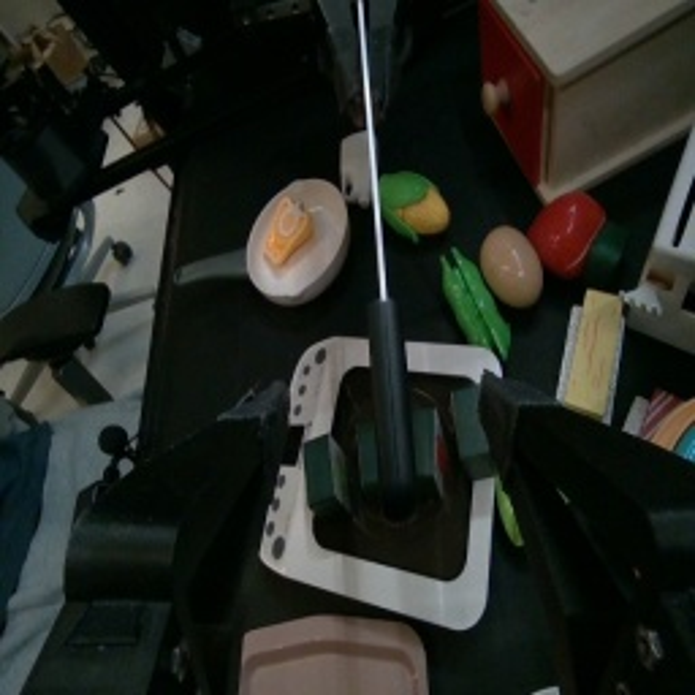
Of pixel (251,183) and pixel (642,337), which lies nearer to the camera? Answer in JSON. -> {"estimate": "pixel (642,337)"}
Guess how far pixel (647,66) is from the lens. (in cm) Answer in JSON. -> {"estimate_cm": 33.9}
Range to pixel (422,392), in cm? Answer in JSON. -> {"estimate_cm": 34.4}
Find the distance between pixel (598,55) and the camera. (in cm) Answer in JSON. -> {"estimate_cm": 31.5}
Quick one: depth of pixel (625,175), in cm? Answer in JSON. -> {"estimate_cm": 38.9}
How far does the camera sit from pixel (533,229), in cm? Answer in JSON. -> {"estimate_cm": 36.4}
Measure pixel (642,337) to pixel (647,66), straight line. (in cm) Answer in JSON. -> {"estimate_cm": 16.5}
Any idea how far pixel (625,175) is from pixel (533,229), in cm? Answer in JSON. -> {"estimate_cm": 10.9}
